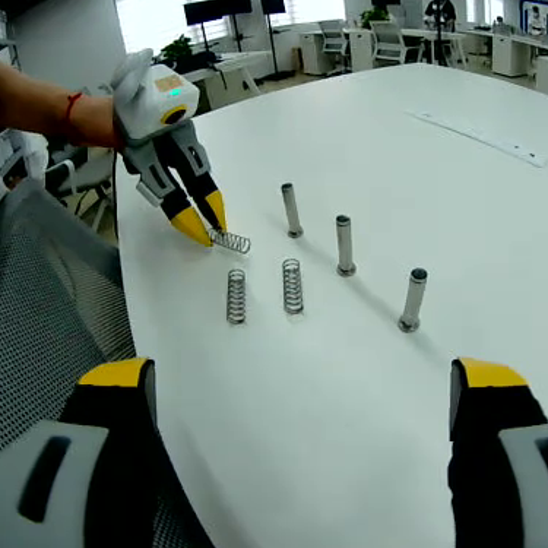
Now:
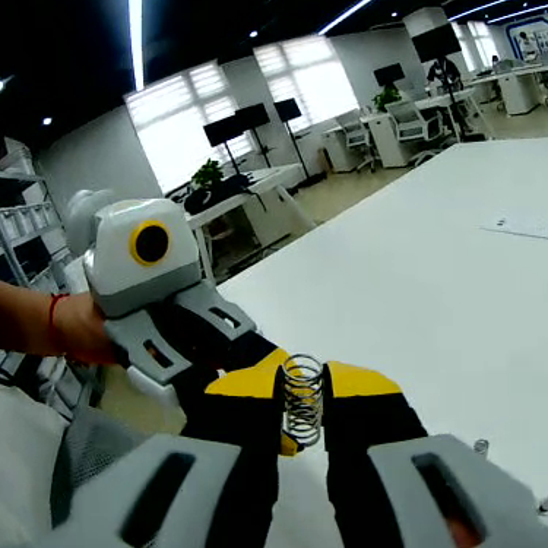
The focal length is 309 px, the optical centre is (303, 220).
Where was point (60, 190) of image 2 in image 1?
[29, 55]
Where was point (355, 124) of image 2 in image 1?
[336, 32]
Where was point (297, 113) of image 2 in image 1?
[281, 9]
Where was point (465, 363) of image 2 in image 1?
[362, 192]
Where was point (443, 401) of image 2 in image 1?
[334, 214]
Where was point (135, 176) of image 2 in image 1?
[105, 42]
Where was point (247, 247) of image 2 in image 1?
hidden
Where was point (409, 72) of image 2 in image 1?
[407, 1]
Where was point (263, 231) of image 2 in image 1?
hidden
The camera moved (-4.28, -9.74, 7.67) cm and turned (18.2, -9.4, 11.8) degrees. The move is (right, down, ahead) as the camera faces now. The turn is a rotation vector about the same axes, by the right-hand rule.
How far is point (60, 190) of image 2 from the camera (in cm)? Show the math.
Match in image 1: (29, 55)
Lens distortion: too large to triangulate
Estimated depth ≈ 350.6 cm
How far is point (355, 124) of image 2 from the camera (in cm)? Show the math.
Match in image 1: (336, 32)
Lens distortion: too large to triangulate
Estimated depth ≈ 436.5 cm
